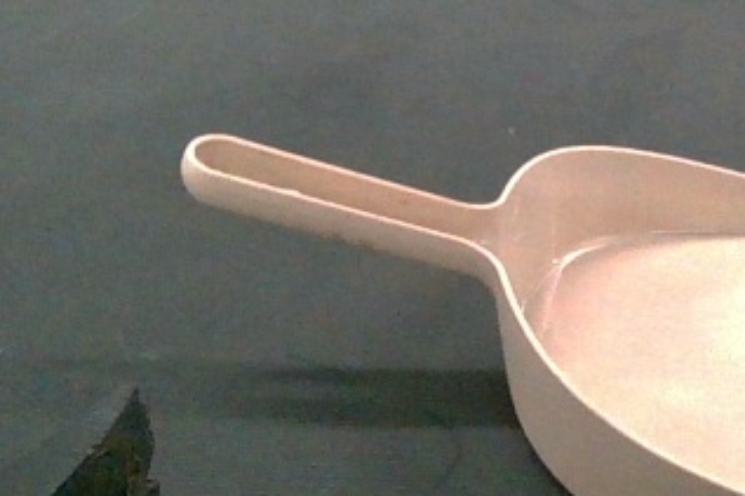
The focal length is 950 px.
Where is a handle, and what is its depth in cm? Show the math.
Position in the image: (245, 177)
Endpoints: (184, 162), (475, 239)
Apparent size = √((475 − 184)² + (239 − 162)²) = 301 px
Actual size ≈ 11.9 cm
Depth = focal length × actual size / apparent size = 950 × 11.9 / 301 = 37.6 cm
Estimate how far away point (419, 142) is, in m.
0.61
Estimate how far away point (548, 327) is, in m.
0.43
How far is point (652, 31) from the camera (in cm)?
80.4
